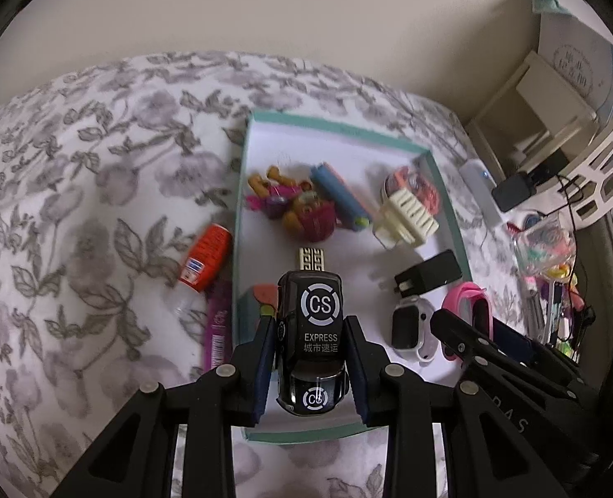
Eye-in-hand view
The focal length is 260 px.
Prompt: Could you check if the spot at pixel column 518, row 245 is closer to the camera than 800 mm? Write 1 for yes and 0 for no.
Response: 1

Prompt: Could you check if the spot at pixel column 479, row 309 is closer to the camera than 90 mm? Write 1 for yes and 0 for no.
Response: 0

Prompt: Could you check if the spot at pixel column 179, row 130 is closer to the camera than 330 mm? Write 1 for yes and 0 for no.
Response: 1

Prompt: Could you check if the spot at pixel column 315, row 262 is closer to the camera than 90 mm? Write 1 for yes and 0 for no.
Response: 0

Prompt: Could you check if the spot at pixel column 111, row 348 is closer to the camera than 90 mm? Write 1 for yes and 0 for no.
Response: 0

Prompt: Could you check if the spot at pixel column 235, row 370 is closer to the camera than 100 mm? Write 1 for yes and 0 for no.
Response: 1

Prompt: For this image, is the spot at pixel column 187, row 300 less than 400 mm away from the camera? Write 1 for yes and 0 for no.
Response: 1

